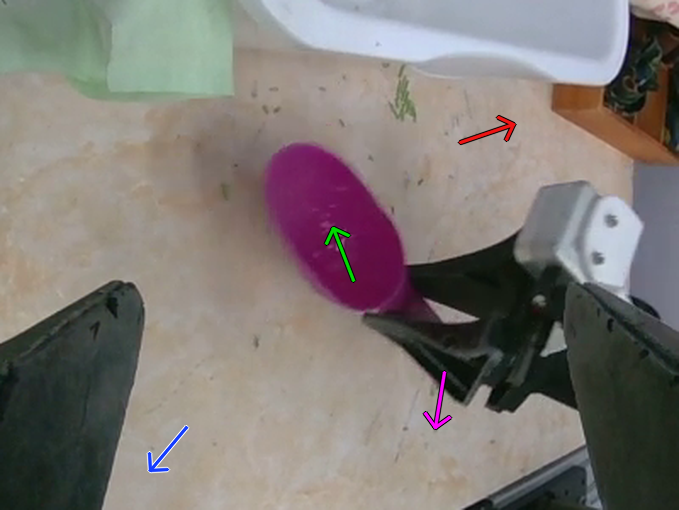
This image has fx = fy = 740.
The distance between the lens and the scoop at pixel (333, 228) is 37.5 centimetres.
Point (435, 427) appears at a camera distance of 57.8 centimetres.
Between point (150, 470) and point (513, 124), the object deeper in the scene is point (513, 124).
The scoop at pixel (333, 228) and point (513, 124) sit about 32.5 centimetres from each other.
